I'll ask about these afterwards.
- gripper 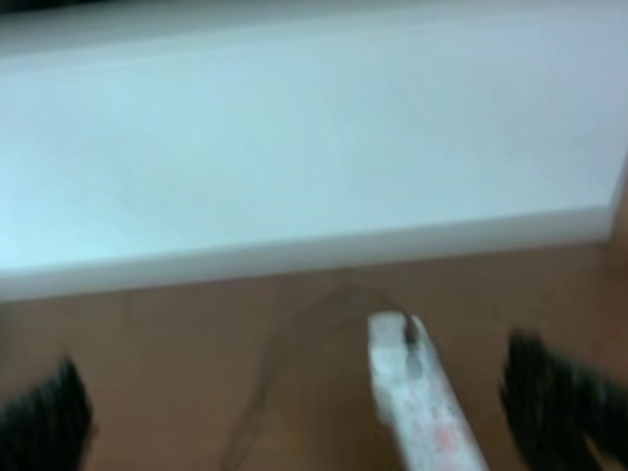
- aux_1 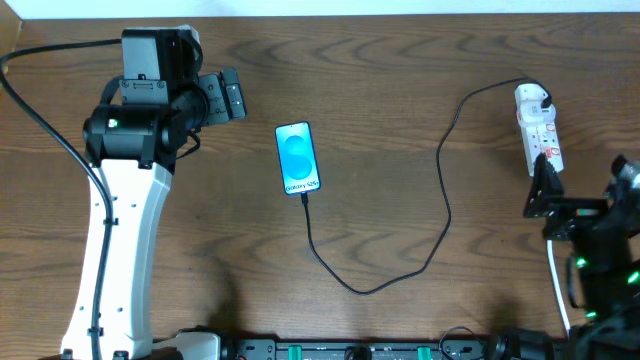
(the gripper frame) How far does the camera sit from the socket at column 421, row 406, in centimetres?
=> 43
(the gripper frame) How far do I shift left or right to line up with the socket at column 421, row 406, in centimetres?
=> right 14
